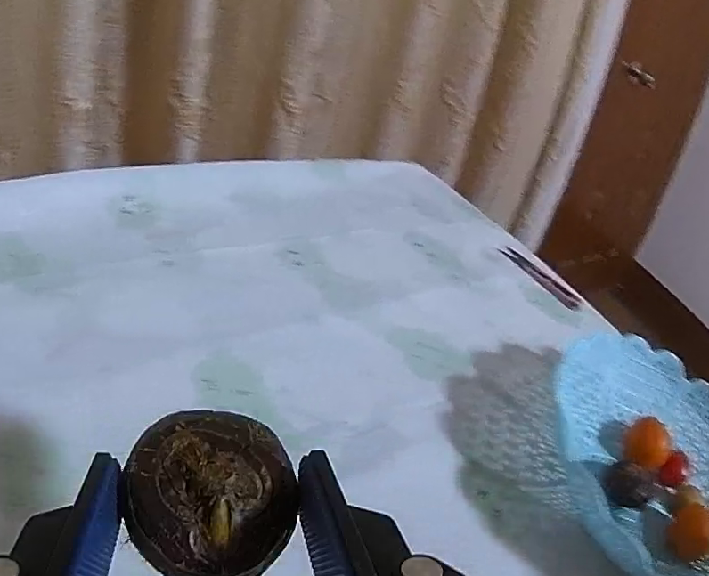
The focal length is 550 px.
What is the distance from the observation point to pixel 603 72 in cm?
139.9

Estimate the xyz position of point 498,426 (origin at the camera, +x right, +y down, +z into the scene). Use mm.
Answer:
(100, 90, 353)

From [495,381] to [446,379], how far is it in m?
0.042

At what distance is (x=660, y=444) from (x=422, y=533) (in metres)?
0.202

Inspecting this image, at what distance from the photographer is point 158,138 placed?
0.653 m

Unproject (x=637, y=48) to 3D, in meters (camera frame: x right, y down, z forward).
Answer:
(0.937, -0.739, 1.444)

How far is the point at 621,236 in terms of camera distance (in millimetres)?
2211

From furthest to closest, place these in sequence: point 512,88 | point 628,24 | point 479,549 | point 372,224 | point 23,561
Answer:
point 628,24
point 512,88
point 372,224
point 479,549
point 23,561

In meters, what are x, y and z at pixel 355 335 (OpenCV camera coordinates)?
(0.001, 0.033, 0.386)

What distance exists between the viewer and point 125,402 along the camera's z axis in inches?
10.91

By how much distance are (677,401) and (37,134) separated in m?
0.709

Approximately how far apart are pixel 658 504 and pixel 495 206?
84.9 centimetres

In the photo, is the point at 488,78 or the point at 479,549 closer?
the point at 479,549

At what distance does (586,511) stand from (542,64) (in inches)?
35.78

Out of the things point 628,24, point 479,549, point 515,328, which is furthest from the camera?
point 628,24

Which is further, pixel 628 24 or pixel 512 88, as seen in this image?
pixel 628 24

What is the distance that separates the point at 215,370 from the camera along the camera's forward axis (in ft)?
1.042

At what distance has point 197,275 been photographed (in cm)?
38.6

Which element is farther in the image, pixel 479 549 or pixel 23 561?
pixel 479 549

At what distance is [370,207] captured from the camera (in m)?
0.554

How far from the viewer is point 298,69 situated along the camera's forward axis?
68.9cm

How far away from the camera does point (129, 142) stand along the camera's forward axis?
2.283 feet

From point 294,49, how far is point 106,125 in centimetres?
28.0
